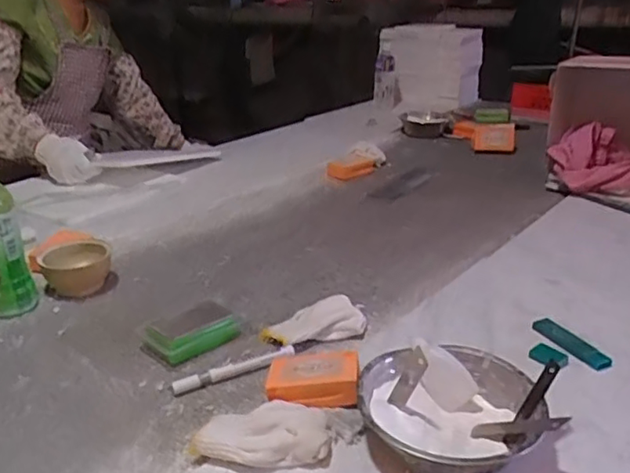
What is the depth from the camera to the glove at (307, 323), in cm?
74.7
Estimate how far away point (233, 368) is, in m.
0.669
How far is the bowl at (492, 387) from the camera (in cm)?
55.8
